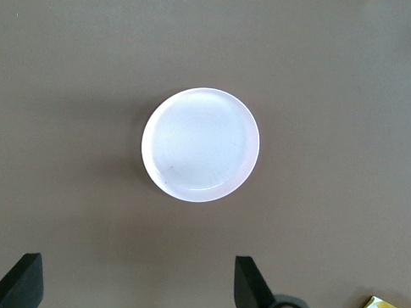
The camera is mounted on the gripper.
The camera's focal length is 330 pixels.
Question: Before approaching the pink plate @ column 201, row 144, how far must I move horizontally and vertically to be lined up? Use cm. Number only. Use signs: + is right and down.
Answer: [7.5, -1.6]

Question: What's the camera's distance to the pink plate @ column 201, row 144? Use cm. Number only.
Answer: 52.7

